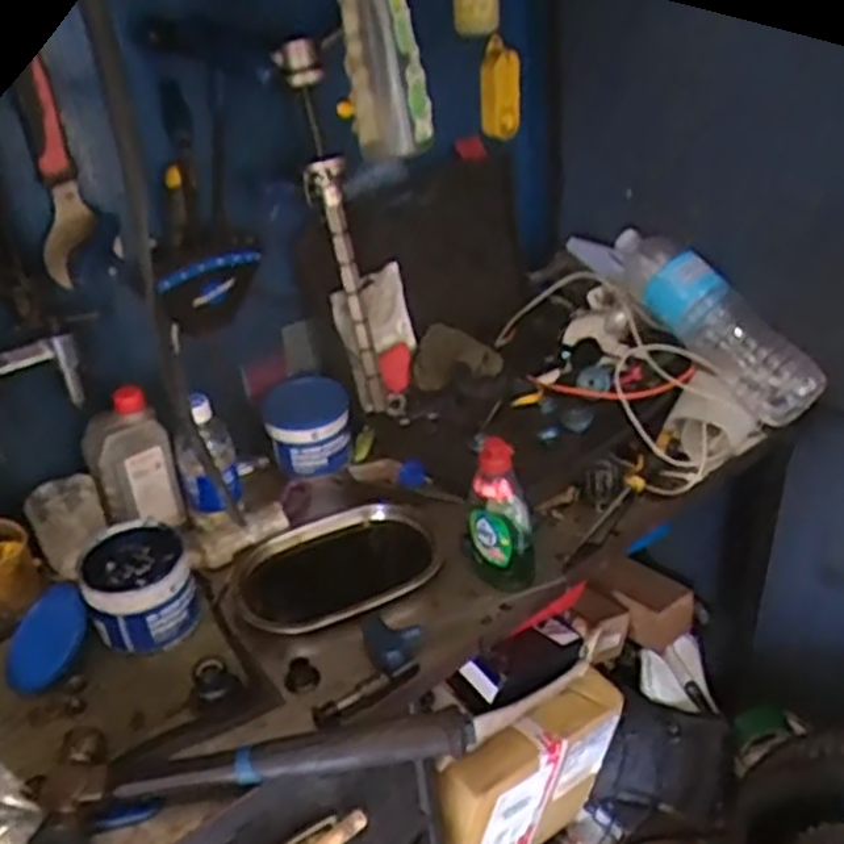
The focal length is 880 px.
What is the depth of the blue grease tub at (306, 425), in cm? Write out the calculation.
Edge pixels: (306, 375), (306, 477)
Actual span ~ 12.5 cm
Apparent span = 477 - 375 = 102 px
Distance from the camera = focal length * actual span / apparent span = 880 * 12.5 / 102 = 107.8 cm
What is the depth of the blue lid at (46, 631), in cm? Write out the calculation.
Edge pixels: (78, 589), (12, 688)
Actual span ~ 11.4 cm
Apparent span = sqrt((78 - 12)**2 + (688 - 589)**2) = 119 px
Distance from the camera = focal length * actual span / apparent span = 880 * 11.4 / 119 = 84.3 cm
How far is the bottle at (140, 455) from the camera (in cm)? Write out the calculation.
Edge pixels: (132, 384), (167, 524)
Actual span ~ 15.5 cm
Apparent span = sqrt((167 - 132)**2 + (524 - 384)**2) = 144 px
Distance from the camera = focal length * actual span / apparent span = 880 * 15.5 / 144 = 94.7 cm
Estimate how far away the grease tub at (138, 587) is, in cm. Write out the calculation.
Edge pixels: (138, 520), (138, 654)
Actual span ~ 13.1 cm
Apparent span = 654 - 520 = 134 px
Distance from the camera = focal length * actual span / apparent span = 880 * 13.1 / 134 = 86.0 cm
